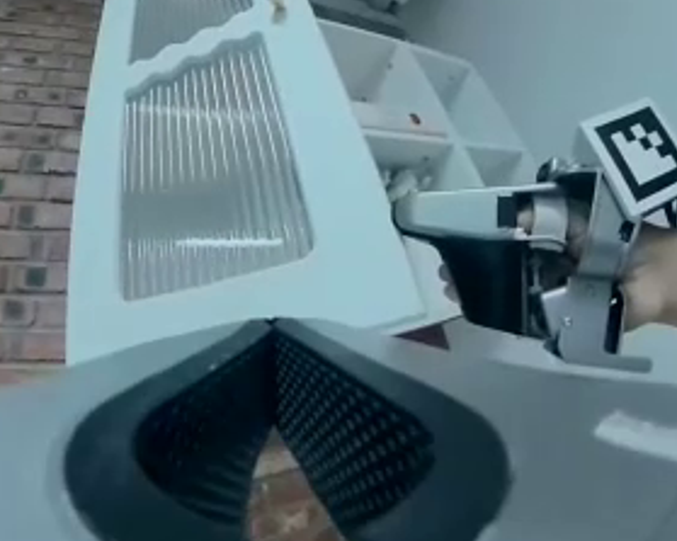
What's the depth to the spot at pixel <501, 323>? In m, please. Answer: 0.270 m.
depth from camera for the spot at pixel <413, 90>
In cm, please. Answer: 81.6 cm.
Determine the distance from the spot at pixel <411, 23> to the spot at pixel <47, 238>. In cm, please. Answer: 173.0 cm.
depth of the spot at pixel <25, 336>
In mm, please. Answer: 496 mm.
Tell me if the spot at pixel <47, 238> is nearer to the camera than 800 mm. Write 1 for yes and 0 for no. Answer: 1
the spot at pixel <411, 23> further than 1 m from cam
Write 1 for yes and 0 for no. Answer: 1
